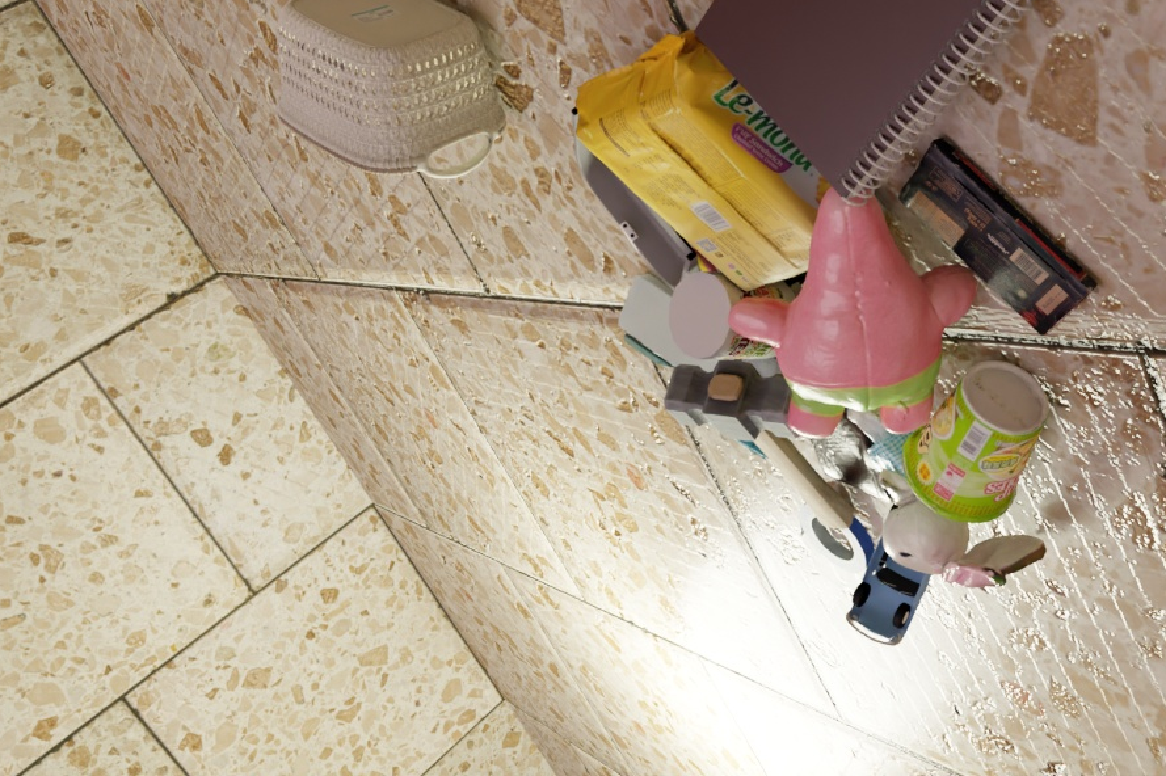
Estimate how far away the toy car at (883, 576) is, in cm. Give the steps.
Edges: (861, 521), (861, 633)
Real size ~ 10.4 cm
Apparent size = 633 - 521 = 112 px
Focal length ~ 1200 px
Depth = focal length * real size / apparent size = 1200 * 10.4 / 112 = 111.4 cm
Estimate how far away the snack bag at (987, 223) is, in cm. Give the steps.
Edges: (918, 163), (1070, 311)
Real size ~ 15.3 cm
Apparent size = sqrt((1070 - 918)**2 + (311 - 163)**2) = 212 px
Depth = focal length * real size / apparent size = 1200 * 15.3 / 212 = 86.6 cm
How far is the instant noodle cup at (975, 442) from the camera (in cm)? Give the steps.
Edges: (1013, 364), (937, 513)
Real size ~ 13.3 cm
Apparent size = sqrt((1013 - 937)**2 + (513 - 364)**2) = 167 px
Depth = focal length * real size / apparent size = 1200 * 13.3 / 167 = 95.6 cm
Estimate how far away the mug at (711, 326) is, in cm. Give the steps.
Edges: (677, 346), (770, 347)
Real size ~ 8.2 cm
Apparent size = sqrt((770 - 677)**2 + (347 - 346)**2) = 93 px
Depth = focal length * real size / apparent size = 1200 * 8.2 / 93 = 105.8 cm
